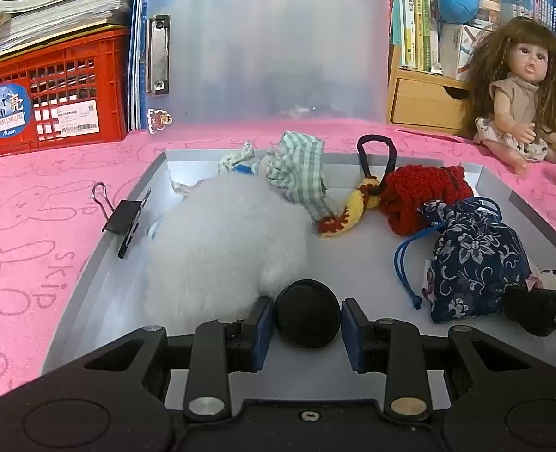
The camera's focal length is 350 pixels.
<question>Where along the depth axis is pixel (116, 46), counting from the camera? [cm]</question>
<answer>34.8</answer>
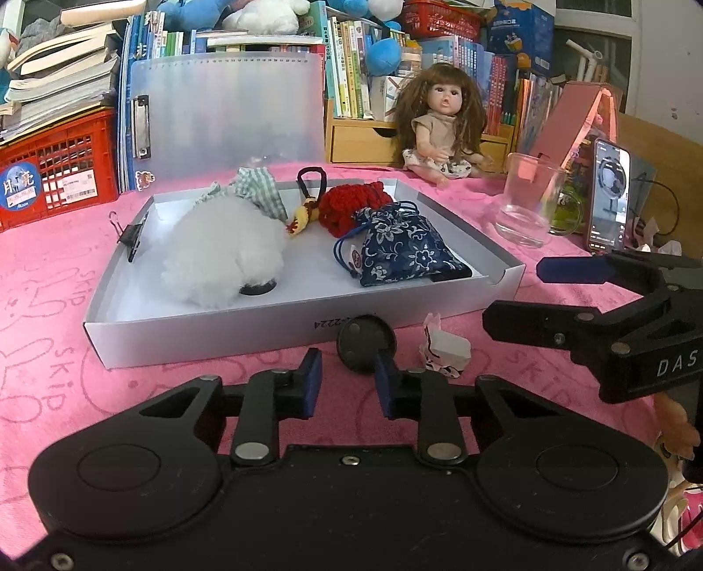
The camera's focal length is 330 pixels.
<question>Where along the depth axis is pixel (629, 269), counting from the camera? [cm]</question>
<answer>14.7</answer>
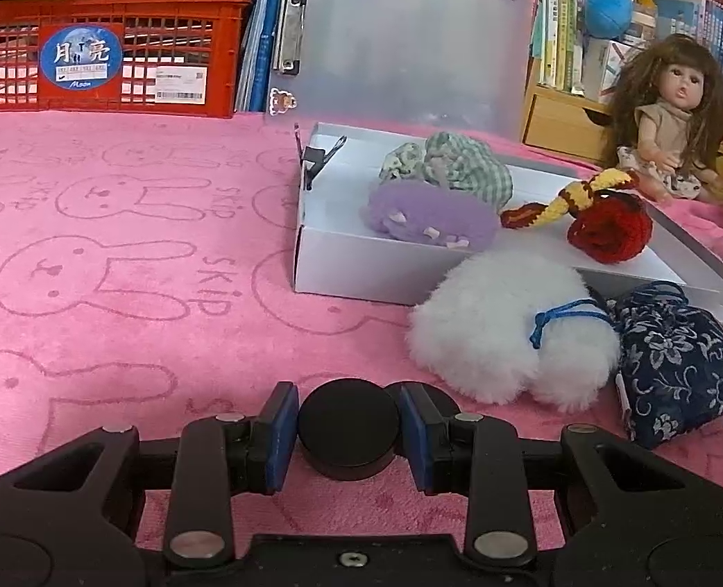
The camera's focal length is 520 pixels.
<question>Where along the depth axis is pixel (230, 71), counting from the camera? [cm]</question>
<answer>52.7</answer>
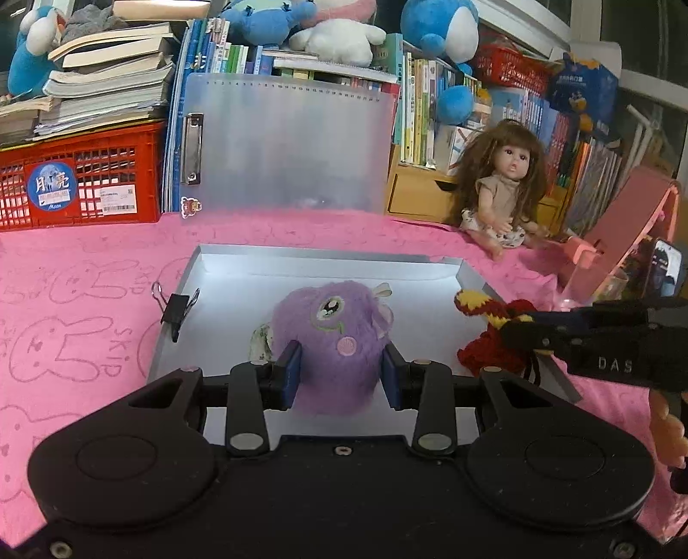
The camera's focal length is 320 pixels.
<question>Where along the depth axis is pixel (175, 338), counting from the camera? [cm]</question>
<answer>20.6</answer>
